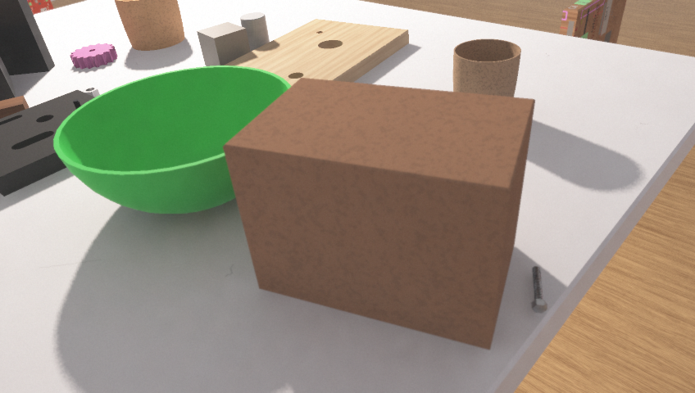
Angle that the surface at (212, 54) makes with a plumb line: 0 degrees
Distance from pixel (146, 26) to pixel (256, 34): 14.2 cm
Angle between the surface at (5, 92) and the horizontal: 90 degrees
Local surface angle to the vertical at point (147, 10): 1 degree
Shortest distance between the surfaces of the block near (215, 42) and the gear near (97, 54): 12.0 cm
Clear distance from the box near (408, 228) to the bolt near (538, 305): 1.1 cm
